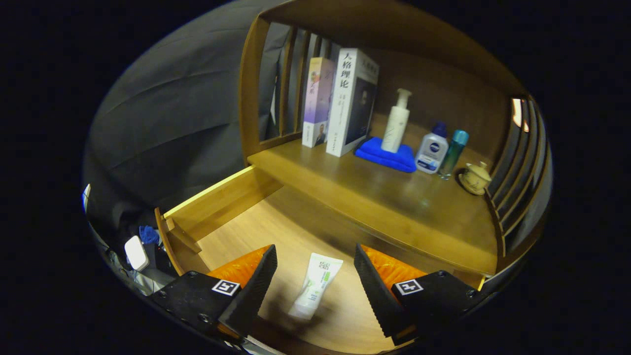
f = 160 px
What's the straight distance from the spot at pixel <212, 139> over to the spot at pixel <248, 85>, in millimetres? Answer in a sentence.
A straight line from the spot at pixel <212, 139> to the spot at pixel <248, 85> would be 590 millimetres long.
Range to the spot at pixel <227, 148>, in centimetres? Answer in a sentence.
The spot at pixel <227, 148> has a depth from the camera of 71.6 centimetres.
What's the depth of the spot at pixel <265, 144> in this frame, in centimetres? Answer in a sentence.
Seen from the camera, the spot at pixel <265, 144> lies at a depth of 32.2 centimetres.
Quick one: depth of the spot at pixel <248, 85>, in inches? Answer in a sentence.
The distance from the camera to the spot at pixel <248, 85> is 8.3 inches.
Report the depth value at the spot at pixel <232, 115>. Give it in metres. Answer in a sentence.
The distance from the camera to the spot at pixel <232, 115> is 0.628 metres.
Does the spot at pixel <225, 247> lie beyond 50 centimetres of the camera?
No
